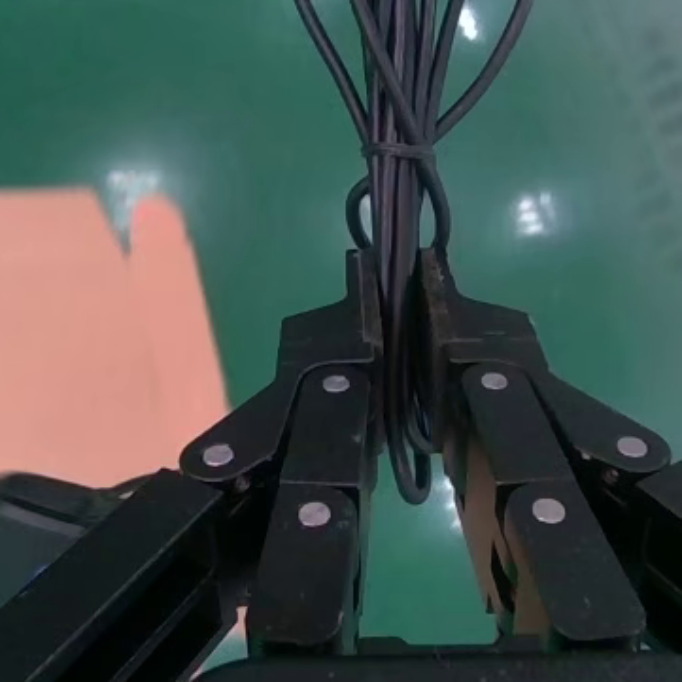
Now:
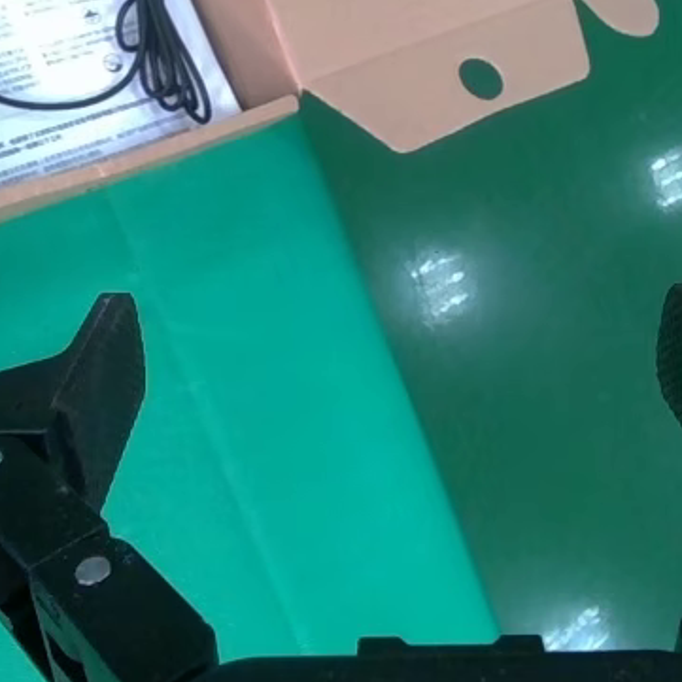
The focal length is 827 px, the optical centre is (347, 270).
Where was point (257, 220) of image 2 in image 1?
out of view
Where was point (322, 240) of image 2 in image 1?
out of view
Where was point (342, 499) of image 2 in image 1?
out of view
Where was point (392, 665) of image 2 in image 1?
on the gripper
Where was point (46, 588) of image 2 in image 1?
on the gripper
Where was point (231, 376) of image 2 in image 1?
out of view
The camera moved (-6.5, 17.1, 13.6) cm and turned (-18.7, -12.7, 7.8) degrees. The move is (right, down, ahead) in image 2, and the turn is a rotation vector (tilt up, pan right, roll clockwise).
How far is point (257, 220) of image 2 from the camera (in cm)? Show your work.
Same point in image 1: out of view, so can't triangulate
Depth ≈ 40.1 cm
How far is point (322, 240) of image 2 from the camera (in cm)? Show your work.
Same point in image 1: out of view, so can't triangulate
Depth ≈ 41.8 cm
